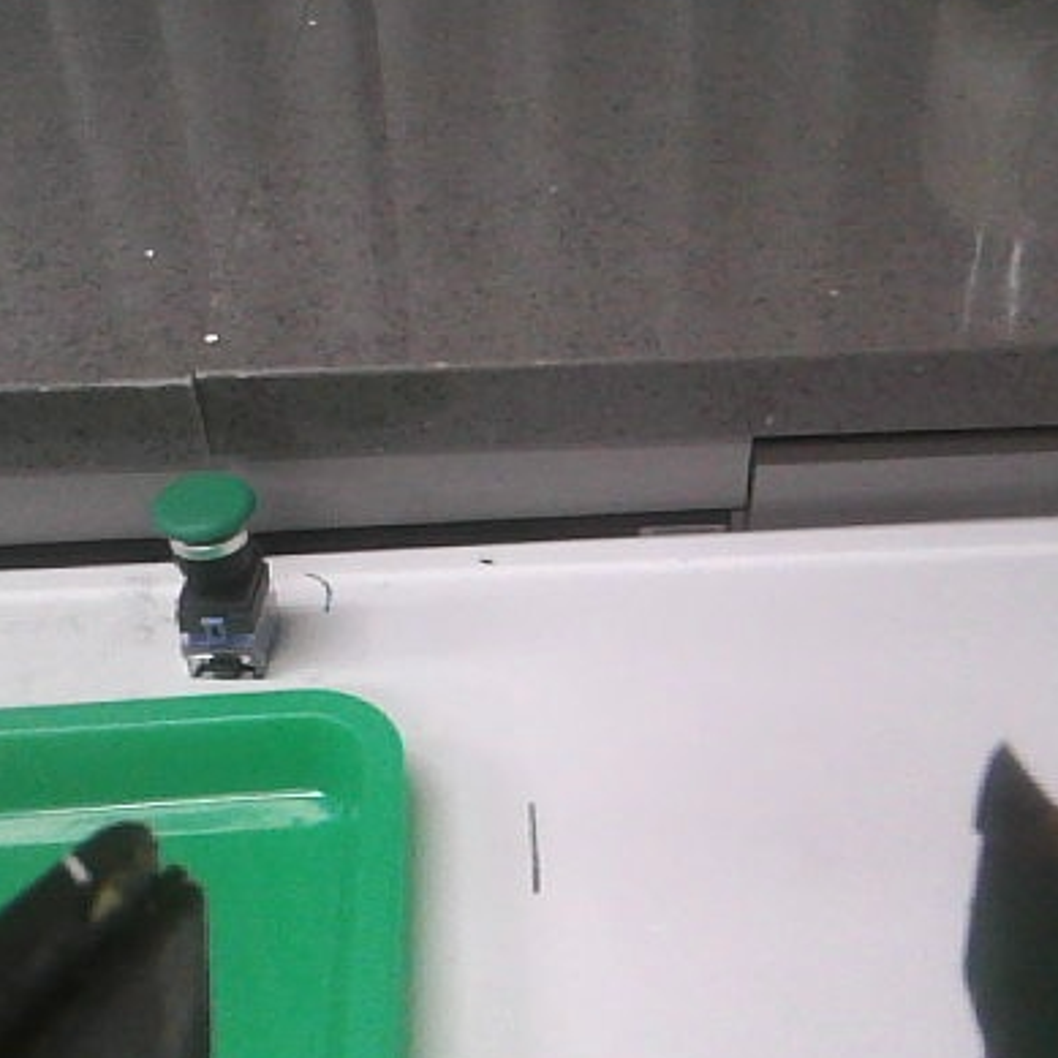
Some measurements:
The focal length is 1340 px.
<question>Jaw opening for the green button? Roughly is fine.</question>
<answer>4 cm</answer>
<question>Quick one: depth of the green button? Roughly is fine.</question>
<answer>49 cm</answer>
